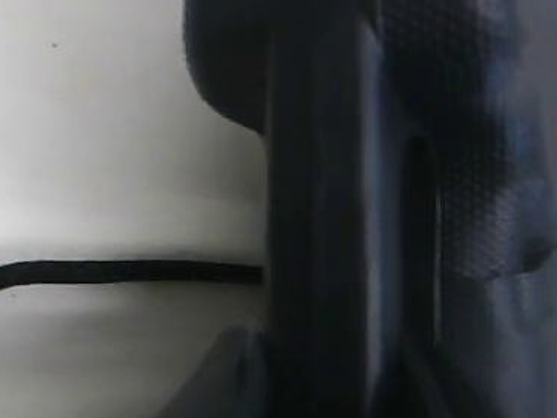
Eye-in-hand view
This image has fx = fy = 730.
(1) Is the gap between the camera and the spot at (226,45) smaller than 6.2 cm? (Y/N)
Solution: N
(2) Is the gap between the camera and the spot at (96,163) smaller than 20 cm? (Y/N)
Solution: N
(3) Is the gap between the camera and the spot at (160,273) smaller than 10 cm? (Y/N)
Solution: N
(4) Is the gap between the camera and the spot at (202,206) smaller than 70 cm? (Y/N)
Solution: Y
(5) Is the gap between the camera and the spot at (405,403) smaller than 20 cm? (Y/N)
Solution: Y
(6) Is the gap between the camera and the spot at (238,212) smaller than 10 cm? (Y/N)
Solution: N
